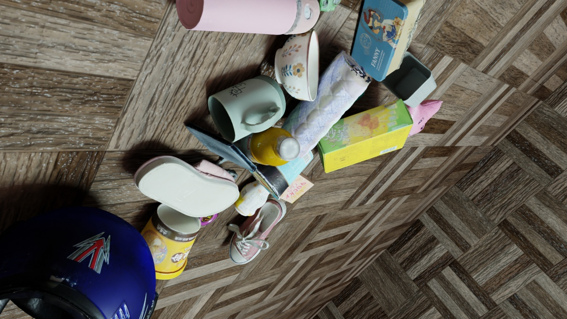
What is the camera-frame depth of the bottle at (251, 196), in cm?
94.7
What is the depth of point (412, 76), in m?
0.91
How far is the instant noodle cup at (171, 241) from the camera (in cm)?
81.5
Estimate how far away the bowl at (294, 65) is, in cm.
66.5
